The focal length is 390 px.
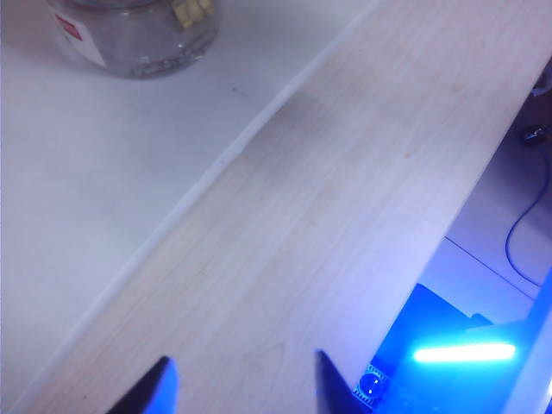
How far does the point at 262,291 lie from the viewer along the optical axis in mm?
276

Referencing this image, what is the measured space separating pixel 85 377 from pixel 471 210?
3.820 ft

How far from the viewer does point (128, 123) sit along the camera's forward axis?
0.23 meters

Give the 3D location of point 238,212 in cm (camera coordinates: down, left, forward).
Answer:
(0.3, 3.3, 28.8)

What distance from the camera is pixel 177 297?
0.880 ft

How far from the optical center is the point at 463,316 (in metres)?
0.91

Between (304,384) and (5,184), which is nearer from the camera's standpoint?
(5,184)

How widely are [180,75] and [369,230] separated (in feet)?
0.56

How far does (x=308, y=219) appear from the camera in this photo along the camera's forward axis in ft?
0.96

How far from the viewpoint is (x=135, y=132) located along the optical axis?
23.2 centimetres

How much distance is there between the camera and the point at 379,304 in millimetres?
282

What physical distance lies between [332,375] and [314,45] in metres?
0.23

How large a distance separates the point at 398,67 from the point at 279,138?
12.4 cm

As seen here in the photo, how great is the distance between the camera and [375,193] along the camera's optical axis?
1.000 feet

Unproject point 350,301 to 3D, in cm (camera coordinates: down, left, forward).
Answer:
(6.7, -4.8, 28.1)

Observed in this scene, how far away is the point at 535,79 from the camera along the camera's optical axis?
35.1 centimetres

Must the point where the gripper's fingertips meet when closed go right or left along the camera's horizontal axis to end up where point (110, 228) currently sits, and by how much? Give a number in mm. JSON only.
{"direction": "left", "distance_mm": 86}

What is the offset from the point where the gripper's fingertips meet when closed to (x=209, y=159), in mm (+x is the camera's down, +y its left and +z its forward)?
(-67, 35, 138)

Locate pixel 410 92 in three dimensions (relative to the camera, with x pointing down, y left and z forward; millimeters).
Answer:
(-97, -107, 332)

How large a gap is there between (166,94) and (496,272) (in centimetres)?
116.0

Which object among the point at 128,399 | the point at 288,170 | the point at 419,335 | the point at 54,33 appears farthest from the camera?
the point at 419,335

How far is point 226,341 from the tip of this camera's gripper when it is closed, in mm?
180

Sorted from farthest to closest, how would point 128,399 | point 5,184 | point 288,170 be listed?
1. point 288,170
2. point 5,184
3. point 128,399

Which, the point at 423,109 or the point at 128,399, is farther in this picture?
the point at 423,109

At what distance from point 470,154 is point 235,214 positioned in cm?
19.8

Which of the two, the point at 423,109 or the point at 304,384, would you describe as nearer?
the point at 304,384

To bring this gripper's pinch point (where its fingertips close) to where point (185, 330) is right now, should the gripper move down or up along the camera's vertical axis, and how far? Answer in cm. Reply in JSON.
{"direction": "down", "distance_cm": 4.5}
